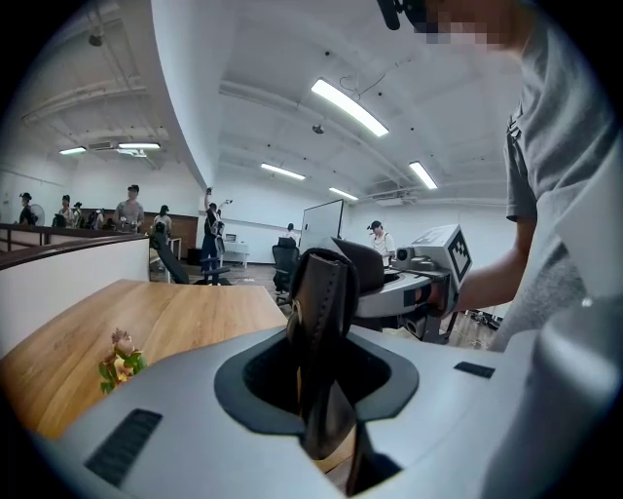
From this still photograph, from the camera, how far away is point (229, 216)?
13.976 ft

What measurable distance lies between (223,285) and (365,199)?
5231 mm

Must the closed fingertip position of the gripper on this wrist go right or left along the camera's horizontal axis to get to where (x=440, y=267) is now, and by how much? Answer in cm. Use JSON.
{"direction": "right", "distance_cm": 15.7}

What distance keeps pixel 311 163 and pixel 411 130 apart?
9.050 ft

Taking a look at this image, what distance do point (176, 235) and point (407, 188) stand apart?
23.478 ft

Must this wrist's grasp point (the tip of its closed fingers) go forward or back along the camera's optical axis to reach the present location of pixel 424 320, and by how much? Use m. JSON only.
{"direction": "forward", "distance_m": 0.046}

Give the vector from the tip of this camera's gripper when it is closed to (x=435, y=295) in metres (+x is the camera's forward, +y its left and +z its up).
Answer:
(0.040, -0.149, -0.005)

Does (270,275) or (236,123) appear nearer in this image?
(236,123)

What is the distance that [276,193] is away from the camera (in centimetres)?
484.1

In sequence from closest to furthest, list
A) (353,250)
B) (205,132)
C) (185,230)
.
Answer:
(353,250), (205,132), (185,230)

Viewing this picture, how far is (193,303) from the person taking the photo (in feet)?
1.883

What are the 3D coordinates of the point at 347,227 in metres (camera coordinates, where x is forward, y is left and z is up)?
(6.139, -1.477, 0.965)

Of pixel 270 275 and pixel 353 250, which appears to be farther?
pixel 270 275

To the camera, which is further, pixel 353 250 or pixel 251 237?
pixel 251 237

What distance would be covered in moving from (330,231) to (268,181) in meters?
3.786

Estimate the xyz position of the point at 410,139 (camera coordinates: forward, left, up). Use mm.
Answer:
(2451, -2179, 2461)

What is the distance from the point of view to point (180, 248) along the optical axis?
12.103ft

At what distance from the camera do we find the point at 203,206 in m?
3.805

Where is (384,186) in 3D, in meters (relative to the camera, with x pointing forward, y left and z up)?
(4.542, -2.504, 2.196)

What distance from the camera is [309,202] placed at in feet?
17.832

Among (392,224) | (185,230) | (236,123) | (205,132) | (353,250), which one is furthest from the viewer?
(392,224)

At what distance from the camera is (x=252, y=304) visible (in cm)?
71.5

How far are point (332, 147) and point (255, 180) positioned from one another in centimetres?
270.7

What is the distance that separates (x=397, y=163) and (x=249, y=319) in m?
4.626

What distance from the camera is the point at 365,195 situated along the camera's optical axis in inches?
198.49

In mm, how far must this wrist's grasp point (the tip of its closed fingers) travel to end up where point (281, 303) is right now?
2273

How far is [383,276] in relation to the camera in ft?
0.533
